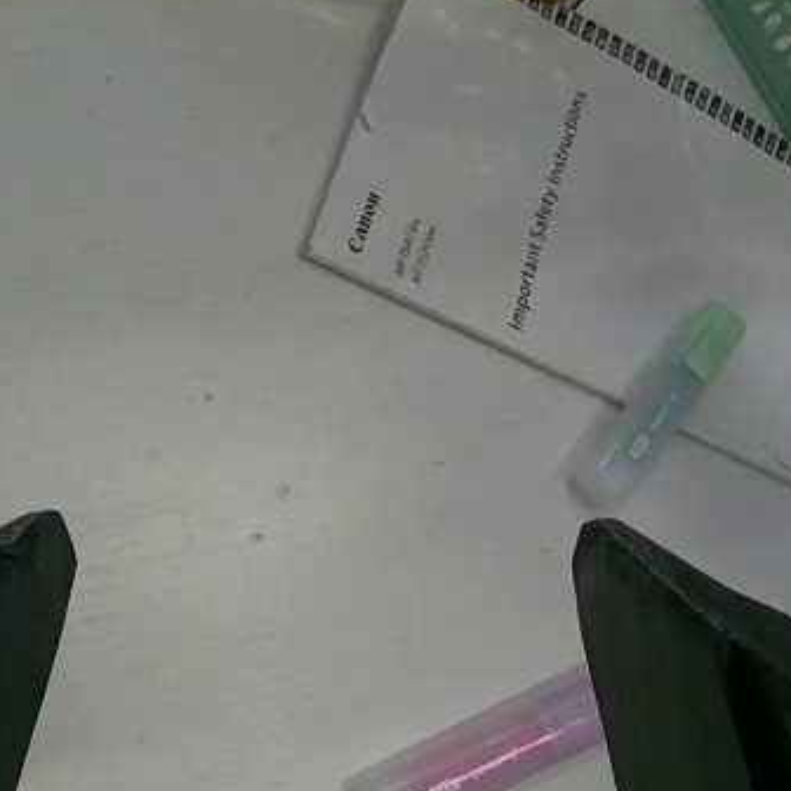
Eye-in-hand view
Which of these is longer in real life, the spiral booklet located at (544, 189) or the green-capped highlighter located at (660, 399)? The spiral booklet.
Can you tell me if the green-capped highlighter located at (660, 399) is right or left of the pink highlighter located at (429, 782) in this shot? Right.
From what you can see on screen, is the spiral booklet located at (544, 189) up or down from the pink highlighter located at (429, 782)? Up.
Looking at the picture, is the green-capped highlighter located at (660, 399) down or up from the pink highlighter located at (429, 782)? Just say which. Up.
